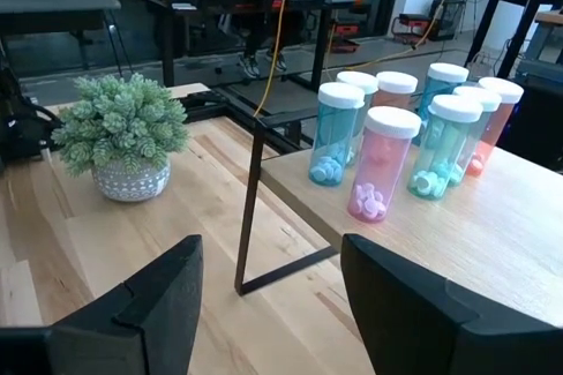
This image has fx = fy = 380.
**Which of the two gets the larger horizontal pixel coordinate, the pink medicine bottle at (510,91) or the plant?**
The pink medicine bottle.

**To slide the pink medicine bottle at (510,91) toward the centre of the photo, which side of it should I push, left or right?**
Right.

**Would turning the camera left swing it toward or away from the plant?**
Toward.

**Comparing closeness to the camera, which of these claims is a mistake: the plant is nearer or the pink medicine bottle at (510,91) is nearer?**
The plant is nearer.

**Leaving out the nearer of the pink medicine bottle at (510,91) and the plant to the camera, is the pink medicine bottle at (510,91) the one left?**
No.

